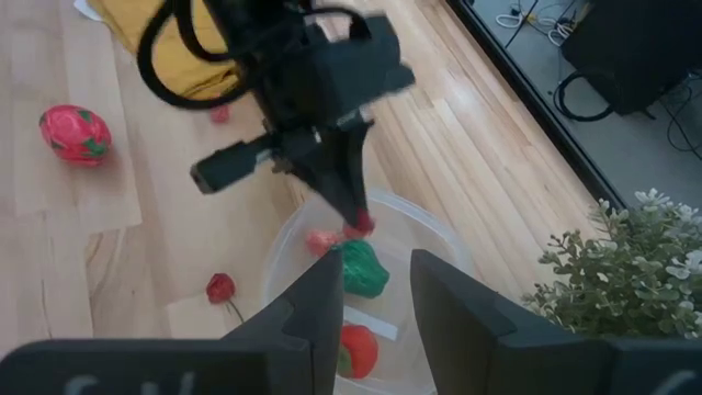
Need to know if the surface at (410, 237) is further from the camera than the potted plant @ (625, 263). Yes
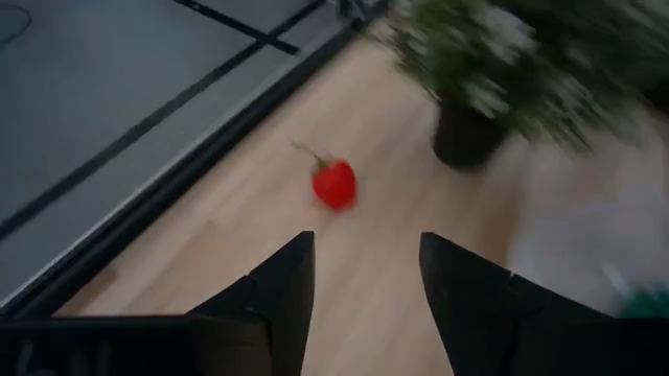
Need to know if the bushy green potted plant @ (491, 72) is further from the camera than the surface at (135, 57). No
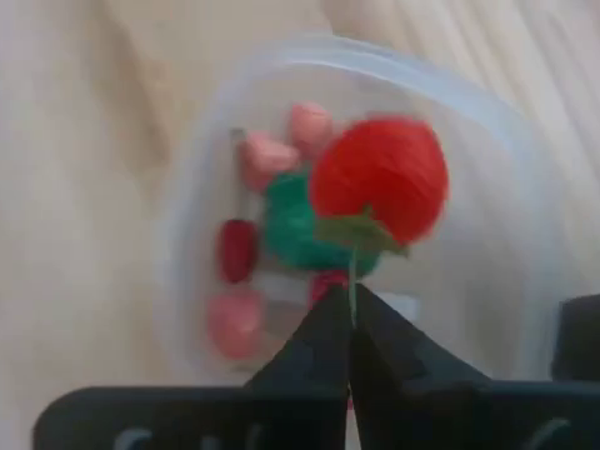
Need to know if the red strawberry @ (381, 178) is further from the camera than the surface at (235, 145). No
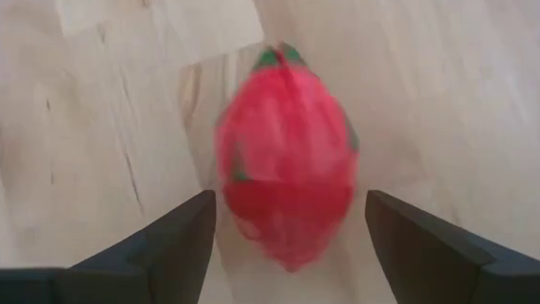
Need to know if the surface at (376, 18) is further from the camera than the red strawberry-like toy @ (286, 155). Yes
